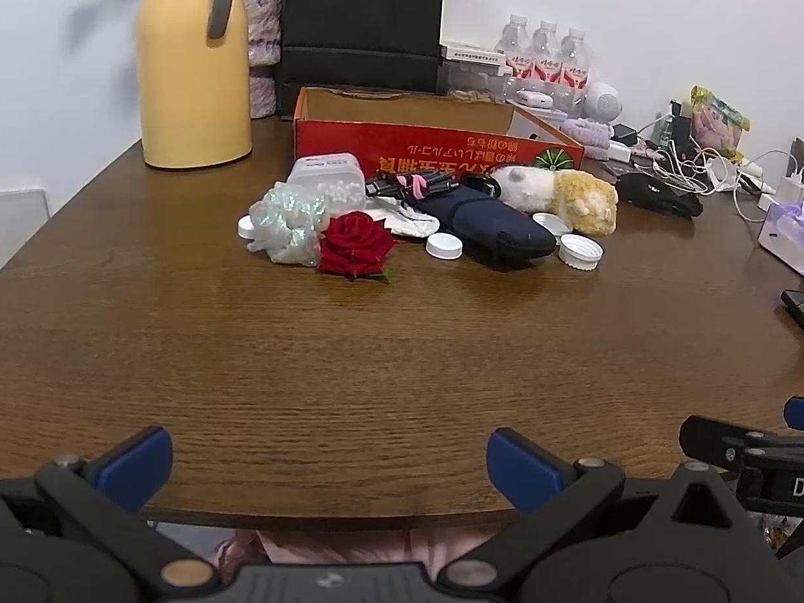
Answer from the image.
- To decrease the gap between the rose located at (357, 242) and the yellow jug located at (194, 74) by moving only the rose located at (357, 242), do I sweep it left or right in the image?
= left
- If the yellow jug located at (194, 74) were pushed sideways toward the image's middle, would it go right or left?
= right
